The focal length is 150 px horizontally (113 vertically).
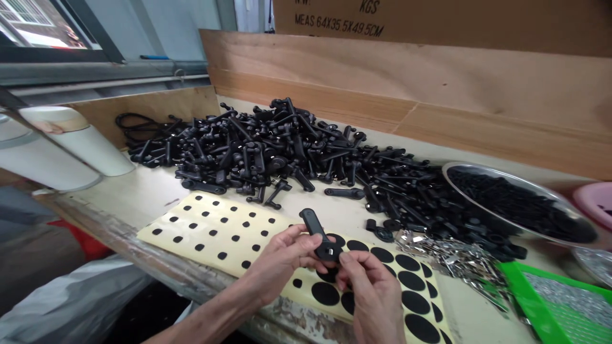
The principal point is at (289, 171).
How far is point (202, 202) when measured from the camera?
31.5 cm

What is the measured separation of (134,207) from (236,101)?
1.872 feet

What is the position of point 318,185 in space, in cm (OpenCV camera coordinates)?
(8.0, 5.1, 40.6)

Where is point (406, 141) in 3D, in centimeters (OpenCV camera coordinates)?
(36.6, -12.6, 46.6)

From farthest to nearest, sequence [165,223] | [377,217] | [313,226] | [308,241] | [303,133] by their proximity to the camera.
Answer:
[303,133] > [377,217] > [165,223] > [313,226] > [308,241]

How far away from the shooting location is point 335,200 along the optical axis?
0.369 metres

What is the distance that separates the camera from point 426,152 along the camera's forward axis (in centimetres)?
46.9

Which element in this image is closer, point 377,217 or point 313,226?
point 313,226

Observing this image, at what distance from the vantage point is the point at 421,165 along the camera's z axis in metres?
0.437

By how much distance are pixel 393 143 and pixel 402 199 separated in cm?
24.5

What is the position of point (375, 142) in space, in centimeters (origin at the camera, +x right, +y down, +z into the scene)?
(28.7, -12.8, 49.7)

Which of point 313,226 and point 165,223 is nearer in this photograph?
point 313,226

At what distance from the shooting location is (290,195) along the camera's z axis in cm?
37.0

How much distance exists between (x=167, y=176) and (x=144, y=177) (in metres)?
0.050

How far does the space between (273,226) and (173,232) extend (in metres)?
0.174

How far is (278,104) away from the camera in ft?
1.309

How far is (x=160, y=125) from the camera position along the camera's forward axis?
50.0cm

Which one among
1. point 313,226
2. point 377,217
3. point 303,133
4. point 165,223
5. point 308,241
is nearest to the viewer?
point 308,241

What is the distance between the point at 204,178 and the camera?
361 millimetres

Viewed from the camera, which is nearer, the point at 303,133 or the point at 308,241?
the point at 308,241

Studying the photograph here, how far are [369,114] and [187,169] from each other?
546 mm

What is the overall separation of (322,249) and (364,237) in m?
0.143

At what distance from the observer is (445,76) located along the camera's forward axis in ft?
1.068
